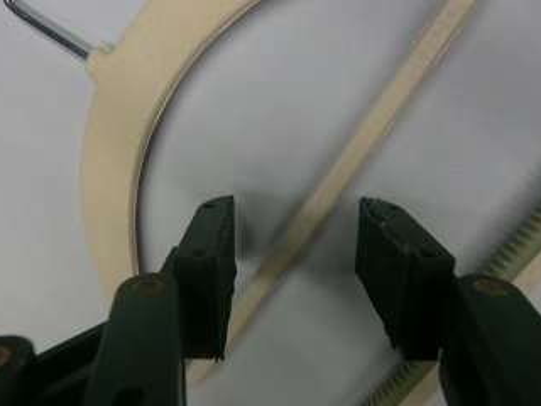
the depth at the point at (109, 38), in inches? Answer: 3.9 in.
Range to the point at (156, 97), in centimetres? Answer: I'd say 10.1 cm.
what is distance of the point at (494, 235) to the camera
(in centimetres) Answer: Estimated at 10.2 cm.
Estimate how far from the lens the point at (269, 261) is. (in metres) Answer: Roughly 0.108 m from the viewpoint.
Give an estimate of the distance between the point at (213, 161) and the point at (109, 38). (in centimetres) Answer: About 4.4 cm, straight-line.
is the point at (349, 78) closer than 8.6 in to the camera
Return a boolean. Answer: true
